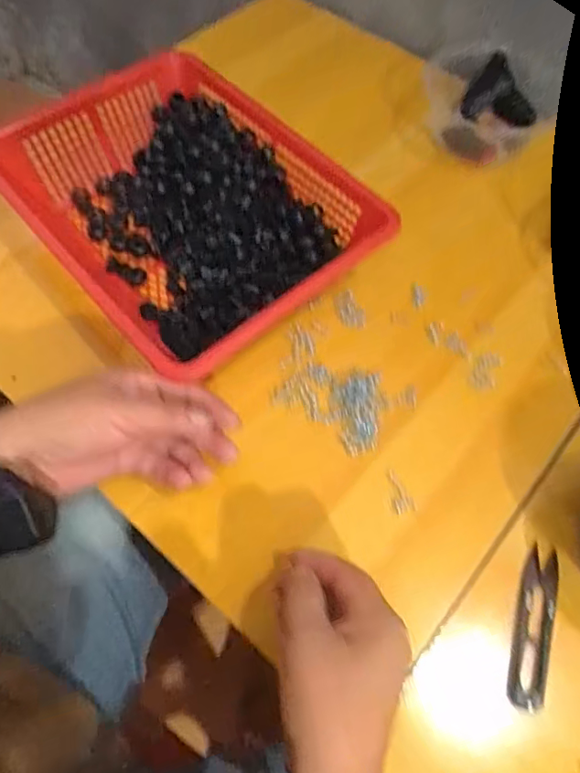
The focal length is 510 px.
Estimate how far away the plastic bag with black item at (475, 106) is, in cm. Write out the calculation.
Edges: (477, 48), (477, 164)
Real size ≈ 12.1 cm
Size in pixels = 164 − 48 = 116 px
Depth = focal length × real size / size in pixels = 510 × 12.1 / 116 = 53.2 cm
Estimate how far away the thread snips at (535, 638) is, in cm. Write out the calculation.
Edges: (538, 545), (517, 709)
Real size ≈ 10.7 cm
Size in pixels = √((538 − 517)² + (709 − 545)²) = 165 px
Depth = focal length × real size / size in pixels = 510 × 10.7 / 165 = 33.1 cm
